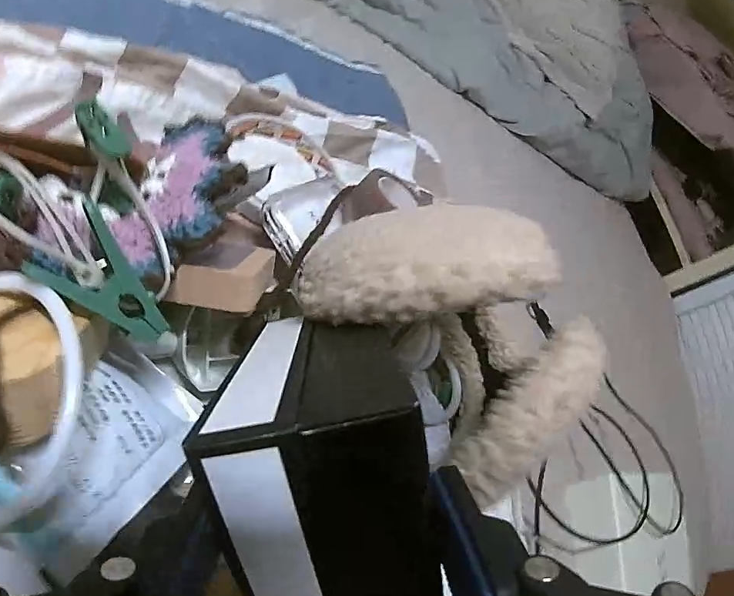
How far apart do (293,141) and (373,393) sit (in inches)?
9.89

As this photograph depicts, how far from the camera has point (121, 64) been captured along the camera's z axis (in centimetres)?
22.5

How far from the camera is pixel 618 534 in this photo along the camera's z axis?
0.349m

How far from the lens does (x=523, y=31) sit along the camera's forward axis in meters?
0.600

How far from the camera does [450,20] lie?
545 mm

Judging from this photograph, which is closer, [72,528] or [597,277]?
[72,528]

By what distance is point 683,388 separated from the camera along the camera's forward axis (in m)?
0.771

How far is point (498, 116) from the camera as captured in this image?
25.16 inches

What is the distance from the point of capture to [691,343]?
2.751ft

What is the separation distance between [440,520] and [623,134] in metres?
0.919

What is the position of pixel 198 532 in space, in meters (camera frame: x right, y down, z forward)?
(-0.032, 0.045, 0.079)

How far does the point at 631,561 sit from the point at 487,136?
516mm

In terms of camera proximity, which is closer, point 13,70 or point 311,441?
point 311,441

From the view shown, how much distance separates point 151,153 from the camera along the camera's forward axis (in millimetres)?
180

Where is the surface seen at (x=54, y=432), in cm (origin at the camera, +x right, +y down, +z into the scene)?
(-8.9, 3.6, 11.1)

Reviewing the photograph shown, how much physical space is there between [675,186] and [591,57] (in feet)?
1.494

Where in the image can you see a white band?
[273,550]

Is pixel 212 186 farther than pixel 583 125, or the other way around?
pixel 583 125
